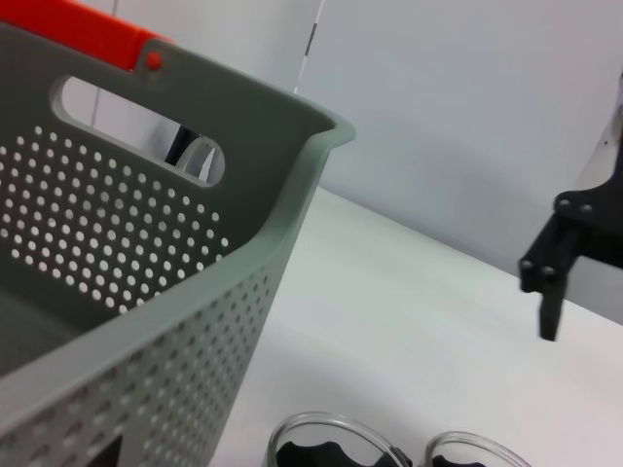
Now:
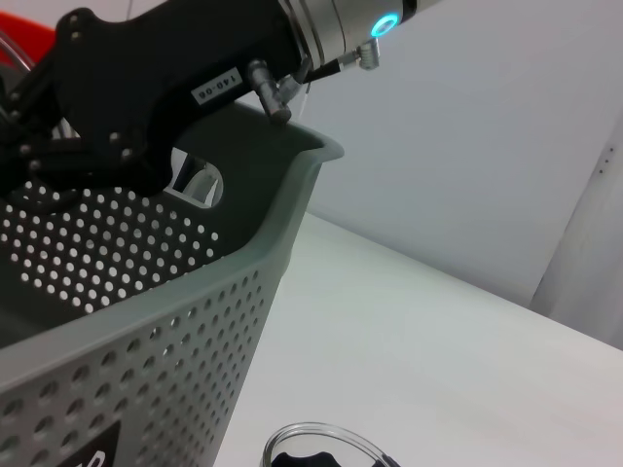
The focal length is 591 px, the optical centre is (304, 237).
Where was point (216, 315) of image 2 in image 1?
[222, 313]
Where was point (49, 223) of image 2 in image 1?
[40, 197]
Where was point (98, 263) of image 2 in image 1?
[92, 240]
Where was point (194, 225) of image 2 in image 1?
[193, 204]
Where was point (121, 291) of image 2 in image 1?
[116, 270]
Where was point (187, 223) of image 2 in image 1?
[186, 202]
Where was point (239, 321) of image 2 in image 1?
[245, 314]
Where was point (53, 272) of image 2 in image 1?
[44, 249]
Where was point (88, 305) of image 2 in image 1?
[82, 284]
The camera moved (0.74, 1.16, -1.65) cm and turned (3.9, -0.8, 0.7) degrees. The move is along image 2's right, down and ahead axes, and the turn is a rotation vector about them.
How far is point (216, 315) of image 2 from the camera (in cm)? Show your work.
Same point in image 1: (222, 313)
Lens distortion: small
With the camera's turn undone = (222, 313) rotated by (-3.9, 0.8, -0.7) degrees = (231, 355)
Parallax in y = 355 − 315 = 40 px
Pixels from centre = 355 − 237 = 118 px
Depth = (focal length × move down − pixels from centre × move ahead) / parallax = (591 × 1.16 − 118 × (-1.65)) / 40 = (685.56 − (-194.7)) / 40 = 880.26 / 40 = 22.0 cm
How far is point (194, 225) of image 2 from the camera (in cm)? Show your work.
Same point in image 1: (193, 204)
Lens distortion: small
With the camera's turn undone = (193, 204) rotated by (-3.9, 0.8, -0.7) degrees = (202, 246)
Parallax in y = 246 − 225 = 21 px
Pixels from centre = 246 − 237 = 9 px
Depth = (focal length × move down − pixels from centre × move ahead) / parallax = (591 × 1.16 − 9 × (-1.65)) / 21 = (685.56 − (-14.85)) / 21 = 700.41 / 21 = 33.4 cm
